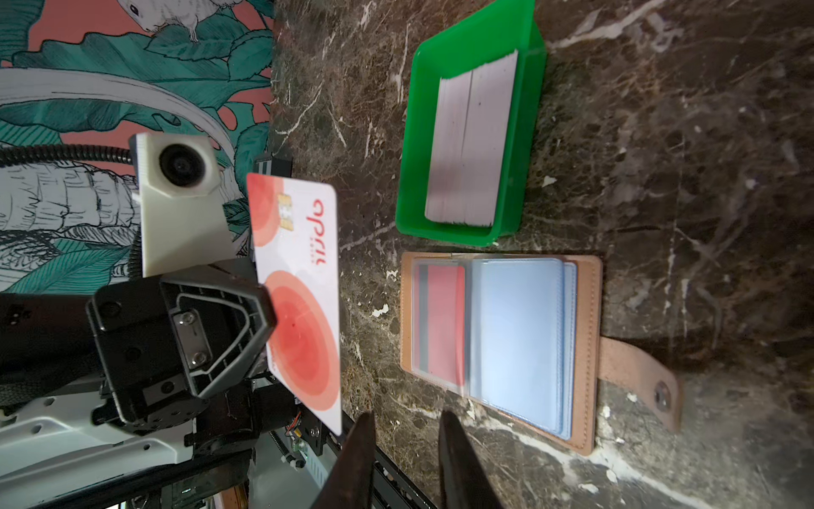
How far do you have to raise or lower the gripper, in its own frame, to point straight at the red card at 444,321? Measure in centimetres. For the arm to point straight at the red card at 444,321, its up/down shift in the gripper's frame is 5.3 centimetres down.
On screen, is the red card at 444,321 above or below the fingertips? The red card at 444,321 appears above the fingertips in the picture.
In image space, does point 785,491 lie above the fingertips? No.
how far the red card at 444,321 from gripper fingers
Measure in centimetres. Distance from the claw tips to the red card at 444,321 is estimated at 13.5 centimetres.
